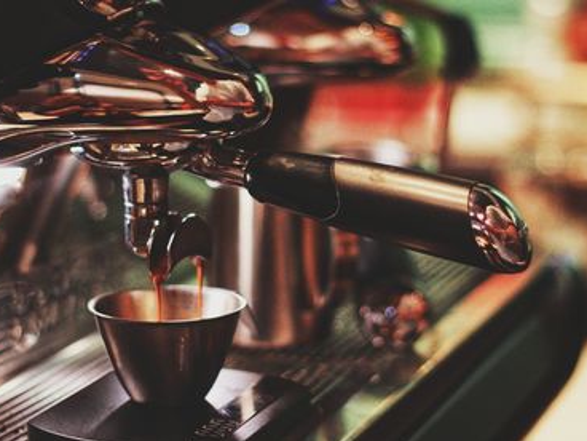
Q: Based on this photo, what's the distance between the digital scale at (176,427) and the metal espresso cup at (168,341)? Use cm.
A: 3.6
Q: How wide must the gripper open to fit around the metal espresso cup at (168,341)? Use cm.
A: 5.2
